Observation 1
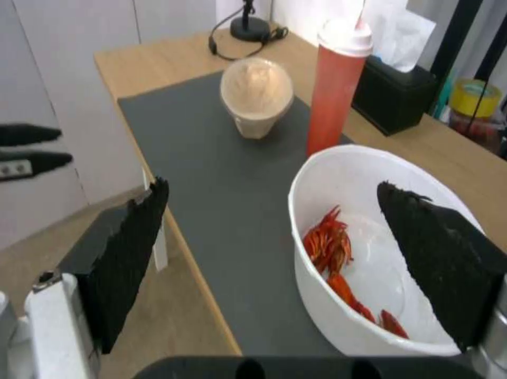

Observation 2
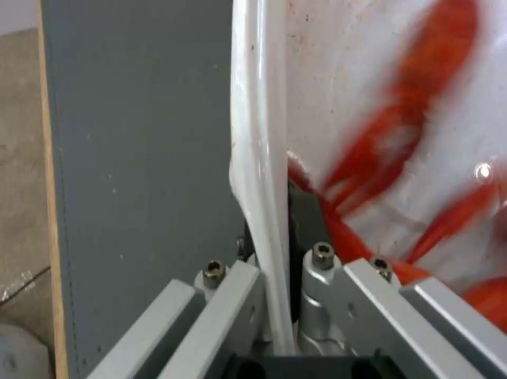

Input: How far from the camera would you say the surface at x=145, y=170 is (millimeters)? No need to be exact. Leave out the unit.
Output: 151
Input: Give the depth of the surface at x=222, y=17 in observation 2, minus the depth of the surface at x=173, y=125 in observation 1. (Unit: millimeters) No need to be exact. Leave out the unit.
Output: -333
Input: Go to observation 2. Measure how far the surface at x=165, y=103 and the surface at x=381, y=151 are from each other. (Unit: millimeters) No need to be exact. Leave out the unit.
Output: 139
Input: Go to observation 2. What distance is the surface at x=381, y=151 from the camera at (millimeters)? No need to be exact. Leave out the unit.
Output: 158
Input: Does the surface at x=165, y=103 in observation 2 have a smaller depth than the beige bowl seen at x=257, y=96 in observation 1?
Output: yes
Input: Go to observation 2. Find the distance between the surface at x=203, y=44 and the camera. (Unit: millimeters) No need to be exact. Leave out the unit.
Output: 185
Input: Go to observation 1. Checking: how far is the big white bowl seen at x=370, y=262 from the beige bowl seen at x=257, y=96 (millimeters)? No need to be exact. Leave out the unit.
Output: 376
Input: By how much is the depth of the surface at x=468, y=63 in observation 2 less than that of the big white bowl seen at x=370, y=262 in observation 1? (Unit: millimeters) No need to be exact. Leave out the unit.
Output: 220
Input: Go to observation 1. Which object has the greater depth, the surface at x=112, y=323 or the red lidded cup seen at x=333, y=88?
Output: red lidded cup seen at x=333, y=88
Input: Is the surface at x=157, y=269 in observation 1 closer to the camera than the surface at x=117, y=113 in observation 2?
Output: no
